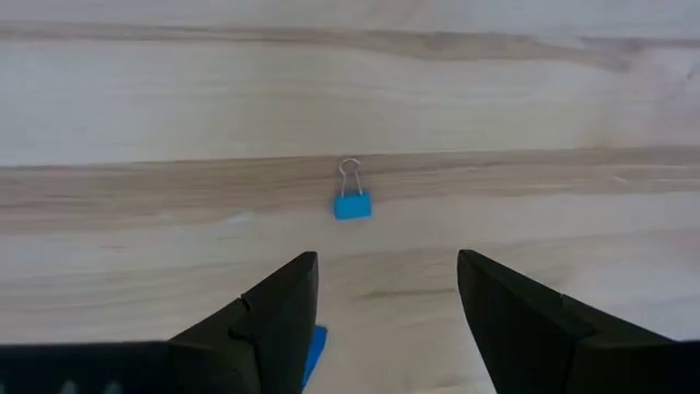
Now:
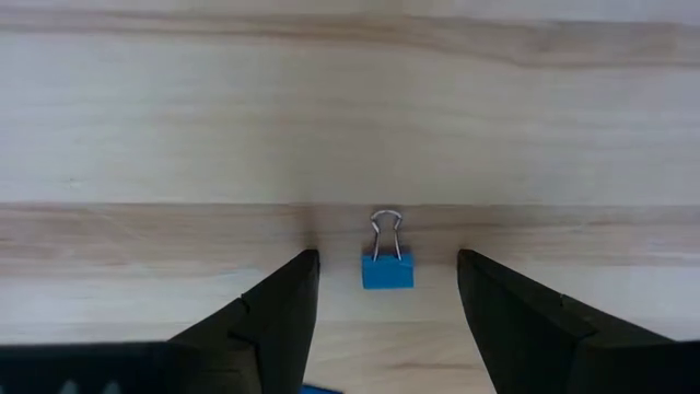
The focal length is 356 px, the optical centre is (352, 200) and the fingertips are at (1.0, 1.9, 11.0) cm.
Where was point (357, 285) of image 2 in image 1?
[331, 217]
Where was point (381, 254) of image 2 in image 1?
[347, 192]
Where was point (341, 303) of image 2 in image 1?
[320, 233]
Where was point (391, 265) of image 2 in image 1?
[355, 200]
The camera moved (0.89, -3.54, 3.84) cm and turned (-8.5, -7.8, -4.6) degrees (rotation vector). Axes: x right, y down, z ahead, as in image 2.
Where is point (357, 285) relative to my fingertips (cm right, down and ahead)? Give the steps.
In image 1: (331, 217)
Lens distortion: small
With the camera's turn undone = (331, 217) rotated by (8.5, 7.8, 4.6) degrees = (380, 164)
Parallax in y = 164 - 285 = -121 px
Pixels from centre = 164 - 200 = -36 px
Depth = (focal length * move down - pixels from centre * move ahead) / parallax = (356 * (-3.54) - (-36) * 3.84) / (-121) = (-1260.24 - (-138.24)) / (-121) = -1122 / (-121) = 9.3 cm
Right of the camera = (x - centre x) * depth / focal length = (357 - 352) * 9.3 / 356 = 0.1 cm
Down from the camera = (y - centre y) * depth / focal length = (285 - 200) * 9.3 / 356 = 2.2 cm
From the fingertips = (right, down, depth) - fingertips = (0.1, 2.2, 9.3) - (1.0, 1.9, 11.0) = (-0.9, 0.3, -1.7) cm
Would closing now pinch that exact spot? yes
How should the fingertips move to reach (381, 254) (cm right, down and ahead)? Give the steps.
In image 1: (347, 192)
Lens distortion: small
With the camera's turn undone = (347, 192) rotated by (8.5, 7.8, 4.6) degrees = (399, 140)
Parallax in y = 140 - 254 = -114 px
Pixels from centre = 140 - 200 = -60 px
Depth = (focal length * move down - pixels from centre * move ahead) / parallax = (356 * (-3.54) - (-60) * 3.84) / (-114) = (-1260.24 - (-230.4)) / (-114) = -1029.84 / (-114) = 9.0 cm
Right of the camera = (x - centre x) * depth / focal length = (381 - 352) * 9.0 / 356 = 0.7 cm
Down from the camera = (y - centre y) * depth / focal length = (254 - 200) * 9.0 / 356 = 1.4 cm
From the fingertips = (right, down, depth) - fingertips = (0.7, 1.4, 9.0) - (1.0, 1.9, 11.0) = (-0.3, -0.5, -2.0) cm
Would closing now pinch that exact spot? maybe
